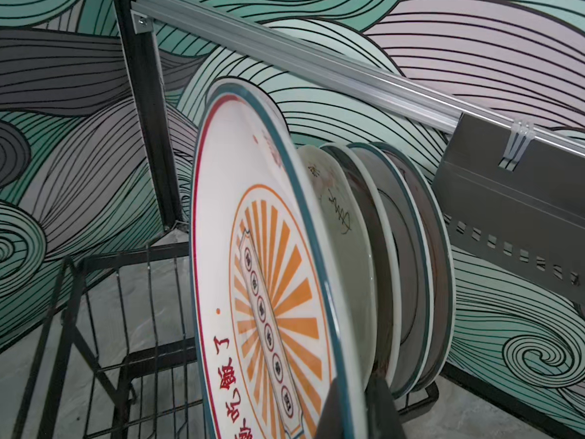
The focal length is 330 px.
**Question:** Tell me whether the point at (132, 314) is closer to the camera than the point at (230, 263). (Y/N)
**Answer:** N

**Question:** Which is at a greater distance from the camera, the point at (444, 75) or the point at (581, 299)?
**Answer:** the point at (444, 75)

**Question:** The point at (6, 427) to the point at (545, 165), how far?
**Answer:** 26.1 inches

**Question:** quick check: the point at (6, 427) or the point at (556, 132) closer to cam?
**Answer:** the point at (556, 132)

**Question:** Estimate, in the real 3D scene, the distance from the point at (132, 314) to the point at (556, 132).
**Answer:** 24.4 inches

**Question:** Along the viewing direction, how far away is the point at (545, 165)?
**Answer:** 11.2 inches

